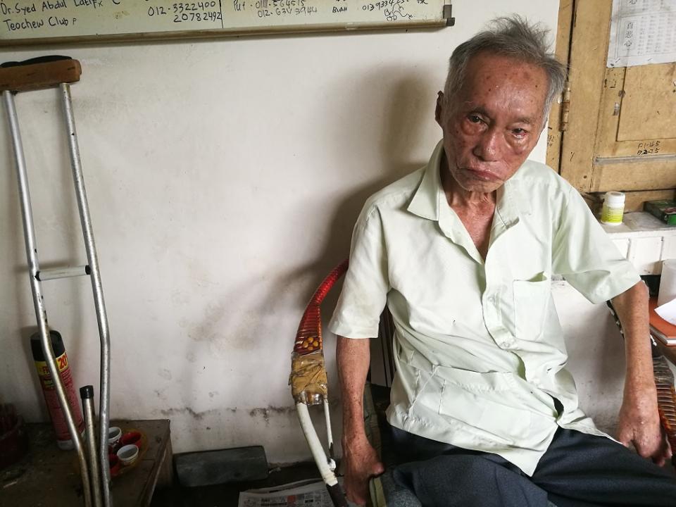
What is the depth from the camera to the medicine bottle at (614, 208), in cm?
134.5
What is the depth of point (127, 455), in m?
1.507
